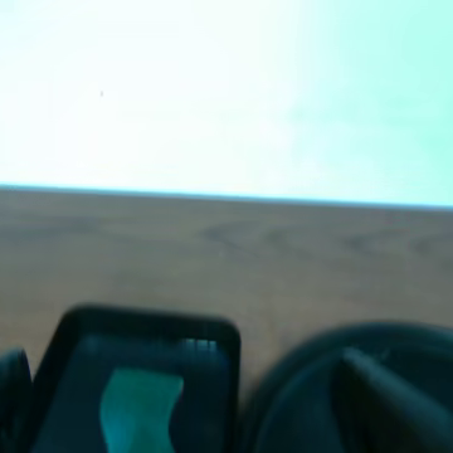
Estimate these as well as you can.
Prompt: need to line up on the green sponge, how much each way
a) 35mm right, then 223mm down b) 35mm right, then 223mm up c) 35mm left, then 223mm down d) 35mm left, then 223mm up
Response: c) 35mm left, then 223mm down

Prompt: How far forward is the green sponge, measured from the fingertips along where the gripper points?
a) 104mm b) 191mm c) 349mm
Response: b) 191mm

